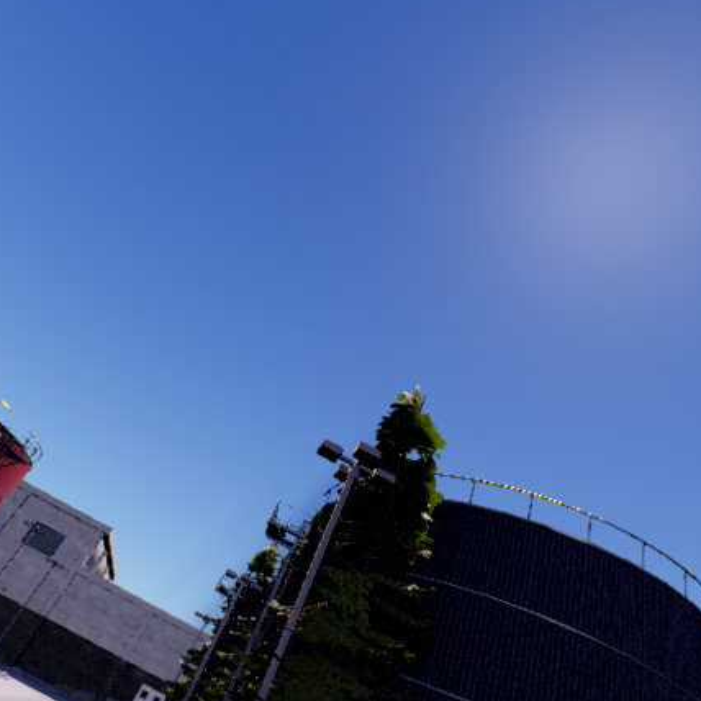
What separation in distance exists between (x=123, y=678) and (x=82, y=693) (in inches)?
209

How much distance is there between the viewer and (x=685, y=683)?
678 inches

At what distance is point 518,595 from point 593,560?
10.1ft

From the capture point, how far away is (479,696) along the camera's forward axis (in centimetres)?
1550

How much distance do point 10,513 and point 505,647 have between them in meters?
62.4

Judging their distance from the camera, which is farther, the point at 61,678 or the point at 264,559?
the point at 61,678

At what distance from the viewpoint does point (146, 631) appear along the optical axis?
5827 cm

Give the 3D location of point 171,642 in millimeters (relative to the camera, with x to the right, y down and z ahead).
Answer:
(-20421, 33153, 58511)

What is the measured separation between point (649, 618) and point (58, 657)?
209 feet

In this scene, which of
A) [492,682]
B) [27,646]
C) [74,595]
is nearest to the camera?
[492,682]

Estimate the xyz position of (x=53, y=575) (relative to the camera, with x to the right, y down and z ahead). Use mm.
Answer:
(-33747, 25558, 57922)

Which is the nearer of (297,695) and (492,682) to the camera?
(297,695)

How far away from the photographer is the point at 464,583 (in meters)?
17.8

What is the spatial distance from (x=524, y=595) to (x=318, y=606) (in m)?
7.03

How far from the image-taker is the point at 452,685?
1578 centimetres

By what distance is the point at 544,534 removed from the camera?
18663mm

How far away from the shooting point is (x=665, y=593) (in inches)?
731

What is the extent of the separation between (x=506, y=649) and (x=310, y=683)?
6.77m

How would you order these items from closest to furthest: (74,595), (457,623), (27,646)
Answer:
(457,623) < (27,646) < (74,595)

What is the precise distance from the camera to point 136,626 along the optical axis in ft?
191

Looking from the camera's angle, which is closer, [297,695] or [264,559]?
[297,695]

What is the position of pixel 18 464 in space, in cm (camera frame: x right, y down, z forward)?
(-2420, 834, 3713)

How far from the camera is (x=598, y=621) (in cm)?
1711
